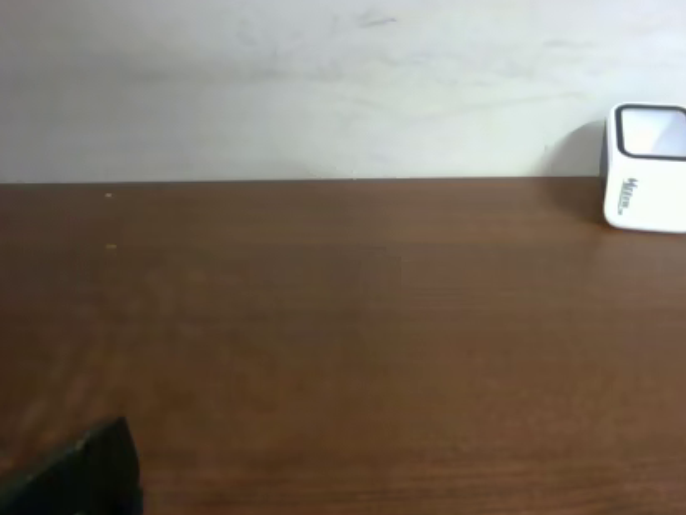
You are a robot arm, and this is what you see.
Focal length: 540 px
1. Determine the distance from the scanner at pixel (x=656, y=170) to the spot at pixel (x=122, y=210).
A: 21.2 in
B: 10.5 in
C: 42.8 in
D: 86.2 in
A
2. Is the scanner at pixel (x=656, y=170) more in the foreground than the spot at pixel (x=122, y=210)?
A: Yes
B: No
A
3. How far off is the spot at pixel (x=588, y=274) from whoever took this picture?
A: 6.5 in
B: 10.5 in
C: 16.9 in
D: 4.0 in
C
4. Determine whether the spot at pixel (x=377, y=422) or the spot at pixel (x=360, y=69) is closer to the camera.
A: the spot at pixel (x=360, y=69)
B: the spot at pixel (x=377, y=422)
B
